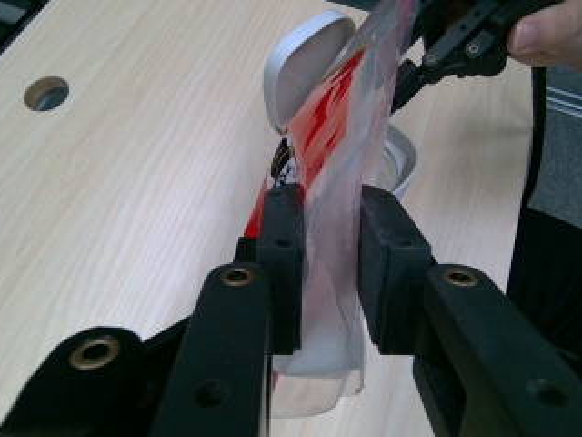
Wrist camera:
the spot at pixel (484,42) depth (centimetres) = 24
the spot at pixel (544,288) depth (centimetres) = 42
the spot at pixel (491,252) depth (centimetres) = 36
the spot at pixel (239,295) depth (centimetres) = 7
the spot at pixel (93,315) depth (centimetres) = 34
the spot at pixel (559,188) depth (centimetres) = 107
